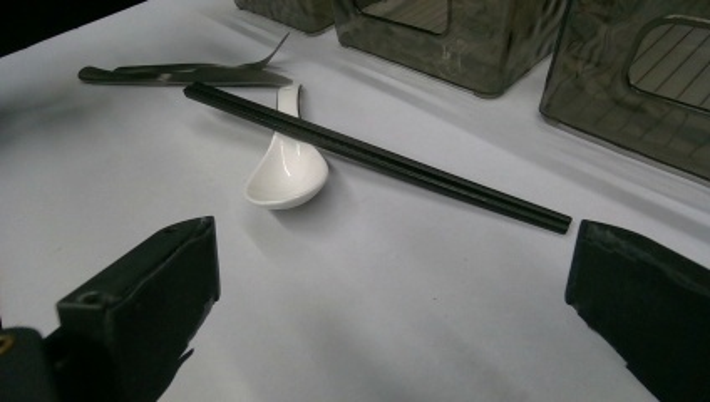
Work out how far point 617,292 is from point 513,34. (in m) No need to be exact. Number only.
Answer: 0.17
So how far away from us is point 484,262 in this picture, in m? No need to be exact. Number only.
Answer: 0.15
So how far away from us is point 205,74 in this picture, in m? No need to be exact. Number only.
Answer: 0.29
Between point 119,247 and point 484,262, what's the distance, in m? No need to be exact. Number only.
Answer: 0.18
